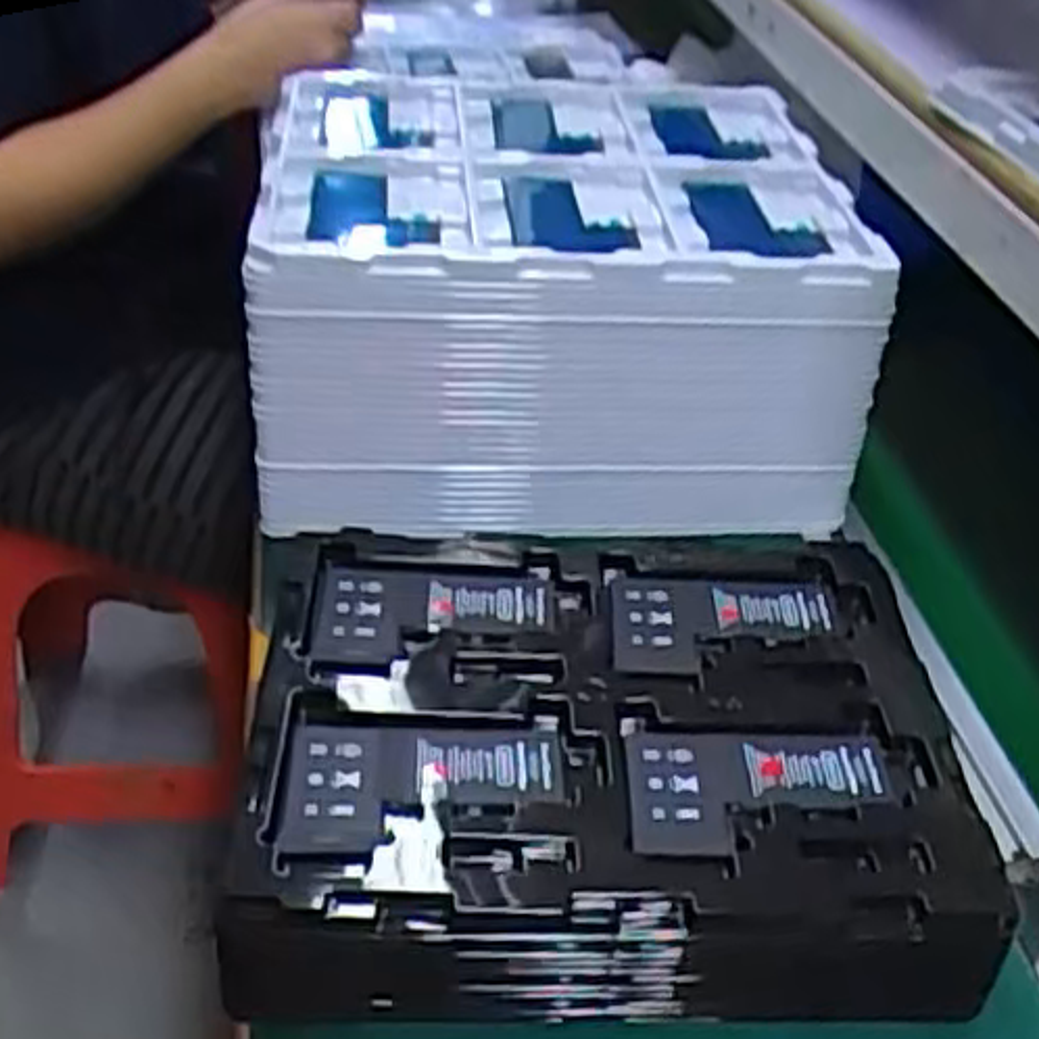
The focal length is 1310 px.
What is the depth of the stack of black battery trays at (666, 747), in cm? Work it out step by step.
Edge pixels: (217, 899), (1015, 894)
Real span ≈ 33.3 cm
Apparent span = √((1015 - 217)² + (899 - 894)²) = 798 px
Depth = focal length × real span / apparent span = 1310 × 33.3 / 798 = 54.7 cm
